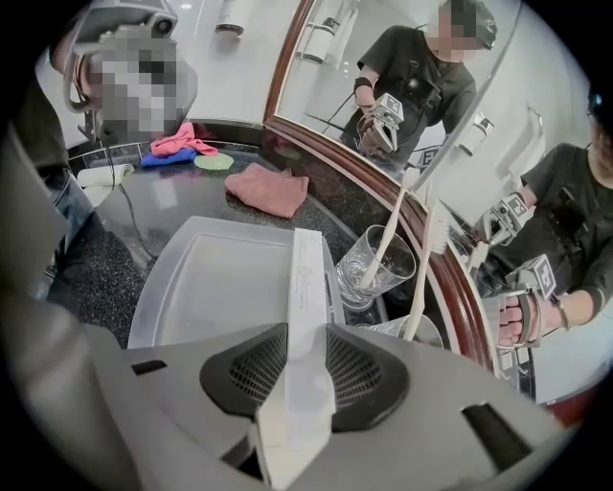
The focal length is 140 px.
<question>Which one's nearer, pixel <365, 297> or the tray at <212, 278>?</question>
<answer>The tray at <212, 278></answer>
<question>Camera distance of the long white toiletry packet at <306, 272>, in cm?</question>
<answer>13.1 centimetres</answer>
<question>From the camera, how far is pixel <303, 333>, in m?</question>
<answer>0.109 metres</answer>
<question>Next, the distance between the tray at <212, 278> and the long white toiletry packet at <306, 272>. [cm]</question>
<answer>8.9 centimetres</answer>
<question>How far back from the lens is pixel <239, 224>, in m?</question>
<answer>0.176 metres</answer>
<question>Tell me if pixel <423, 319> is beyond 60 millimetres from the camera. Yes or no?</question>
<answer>Yes</answer>
